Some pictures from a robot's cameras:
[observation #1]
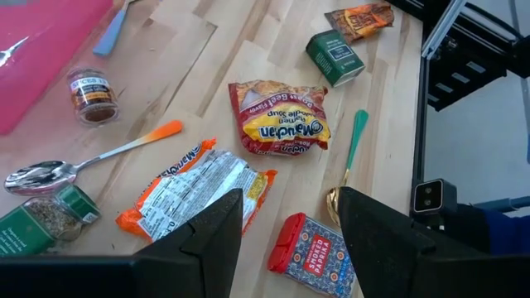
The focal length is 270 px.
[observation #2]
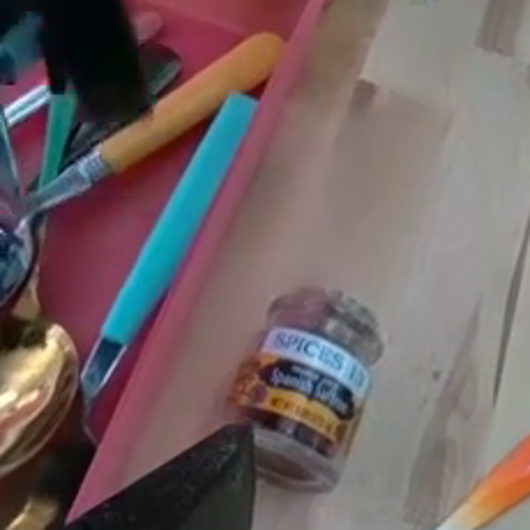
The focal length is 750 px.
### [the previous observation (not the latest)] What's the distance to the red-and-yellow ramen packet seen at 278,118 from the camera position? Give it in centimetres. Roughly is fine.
around 33cm

